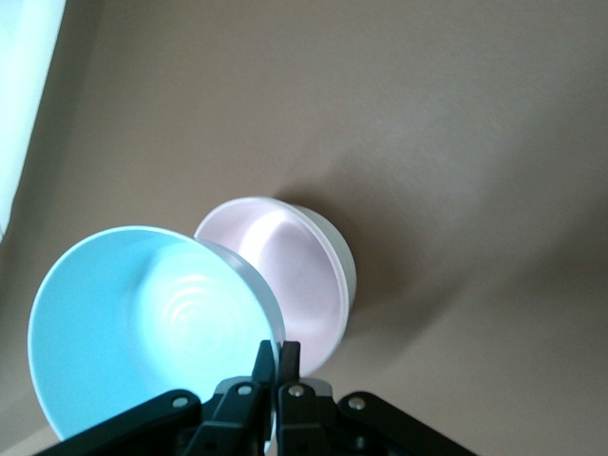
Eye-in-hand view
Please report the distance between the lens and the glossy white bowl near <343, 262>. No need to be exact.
Approx. 23 cm.
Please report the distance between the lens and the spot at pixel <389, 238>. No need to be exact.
Approx. 24 cm.
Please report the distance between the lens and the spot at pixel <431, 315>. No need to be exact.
Approx. 24 cm.
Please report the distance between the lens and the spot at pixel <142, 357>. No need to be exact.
Approx. 20 cm.
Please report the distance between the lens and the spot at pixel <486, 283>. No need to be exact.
Approx. 22 cm.
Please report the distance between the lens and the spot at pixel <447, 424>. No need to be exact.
Approx. 24 cm.
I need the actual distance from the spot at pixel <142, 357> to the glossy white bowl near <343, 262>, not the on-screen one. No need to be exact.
Approx. 13 cm.
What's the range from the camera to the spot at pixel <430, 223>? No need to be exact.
Approx. 23 cm.
